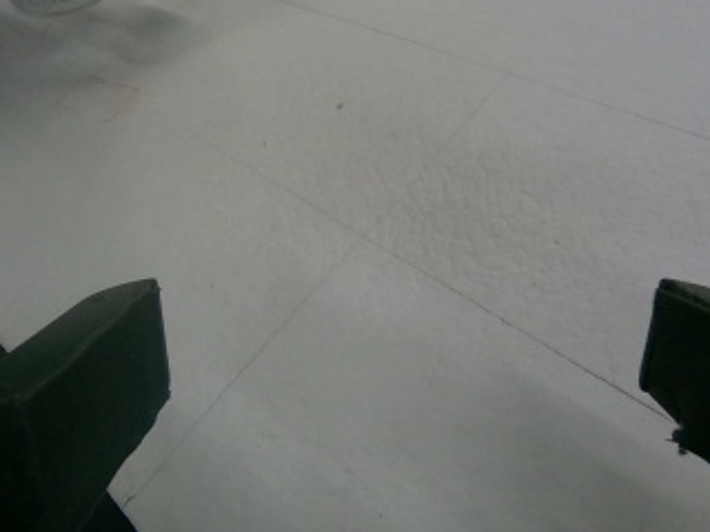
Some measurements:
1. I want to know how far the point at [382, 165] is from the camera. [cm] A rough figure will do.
roughly 18 cm
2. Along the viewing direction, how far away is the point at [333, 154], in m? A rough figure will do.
roughly 0.19 m
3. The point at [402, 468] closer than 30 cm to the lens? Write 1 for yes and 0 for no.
1
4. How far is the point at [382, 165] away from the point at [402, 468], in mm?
roughly 107 mm
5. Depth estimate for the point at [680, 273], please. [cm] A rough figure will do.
roughly 14 cm
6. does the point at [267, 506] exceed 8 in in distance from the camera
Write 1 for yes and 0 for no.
0
